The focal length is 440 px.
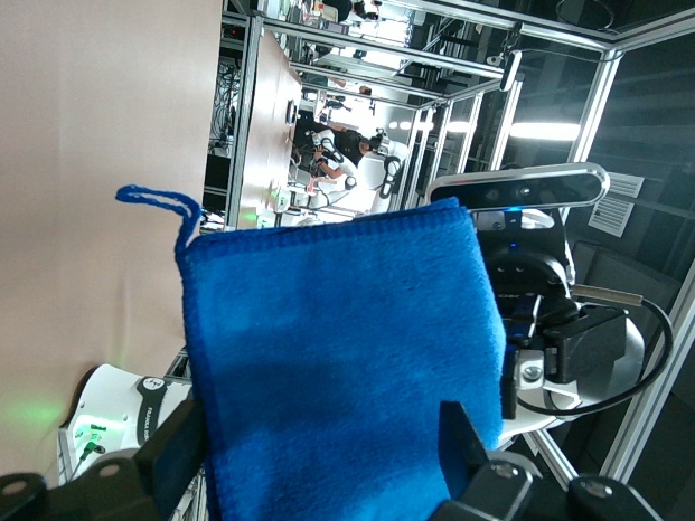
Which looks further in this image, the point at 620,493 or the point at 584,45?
the point at 584,45

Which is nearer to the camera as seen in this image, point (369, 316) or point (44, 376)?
point (369, 316)

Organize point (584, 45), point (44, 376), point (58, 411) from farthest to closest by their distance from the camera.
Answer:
point (584, 45) > point (58, 411) > point (44, 376)

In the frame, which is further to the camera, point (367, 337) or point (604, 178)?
point (604, 178)

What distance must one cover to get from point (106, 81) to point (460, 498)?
807 mm

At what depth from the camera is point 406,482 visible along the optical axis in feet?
0.53

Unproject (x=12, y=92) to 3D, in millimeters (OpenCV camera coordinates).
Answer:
(-388, -195, 504)

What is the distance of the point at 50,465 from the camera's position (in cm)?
72.1

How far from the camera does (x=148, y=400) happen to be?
0.80 meters

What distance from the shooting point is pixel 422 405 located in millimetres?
167

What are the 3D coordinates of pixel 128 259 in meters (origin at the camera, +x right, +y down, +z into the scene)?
(-0.456, -0.001, 0.899)

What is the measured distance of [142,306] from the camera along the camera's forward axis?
3.356ft

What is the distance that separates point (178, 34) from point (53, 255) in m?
0.60

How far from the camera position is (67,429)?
0.73 m

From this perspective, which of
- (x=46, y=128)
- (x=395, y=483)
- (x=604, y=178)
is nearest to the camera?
(x=395, y=483)

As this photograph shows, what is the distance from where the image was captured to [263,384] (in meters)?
0.16

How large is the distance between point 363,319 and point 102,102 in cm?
72.0

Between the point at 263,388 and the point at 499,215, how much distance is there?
182 mm

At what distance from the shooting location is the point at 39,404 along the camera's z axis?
0.66m

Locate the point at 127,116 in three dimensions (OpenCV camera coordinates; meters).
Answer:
(-0.400, -0.261, 0.787)

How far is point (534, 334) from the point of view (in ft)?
0.79

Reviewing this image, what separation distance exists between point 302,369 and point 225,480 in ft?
0.15

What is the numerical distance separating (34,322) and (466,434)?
686mm
